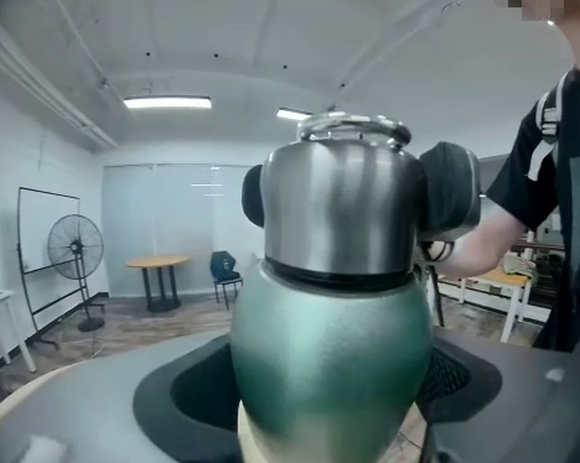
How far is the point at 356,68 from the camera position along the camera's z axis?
2279 millimetres

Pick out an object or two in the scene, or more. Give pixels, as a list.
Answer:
- bottle (331, 353)

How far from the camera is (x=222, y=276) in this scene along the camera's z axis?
2815mm

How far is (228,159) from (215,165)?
10.80 inches

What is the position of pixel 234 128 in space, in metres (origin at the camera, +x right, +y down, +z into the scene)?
(-1.117, -1.984, 3.391)

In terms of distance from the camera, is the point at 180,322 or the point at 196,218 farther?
the point at 196,218

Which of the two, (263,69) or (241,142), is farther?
(241,142)

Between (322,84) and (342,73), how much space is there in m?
0.39

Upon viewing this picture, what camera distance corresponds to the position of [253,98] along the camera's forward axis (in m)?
3.10

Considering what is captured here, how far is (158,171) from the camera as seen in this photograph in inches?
119.94

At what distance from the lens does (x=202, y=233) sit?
10.900ft

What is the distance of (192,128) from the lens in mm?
3166

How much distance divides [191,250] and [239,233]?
3.030 ft

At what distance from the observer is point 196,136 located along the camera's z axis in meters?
3.20

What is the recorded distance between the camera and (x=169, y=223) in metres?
3.14

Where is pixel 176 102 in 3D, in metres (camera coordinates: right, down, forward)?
(-1.505, -1.622, 2.009)

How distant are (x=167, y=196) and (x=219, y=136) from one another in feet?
4.68

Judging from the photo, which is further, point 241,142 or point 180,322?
point 241,142
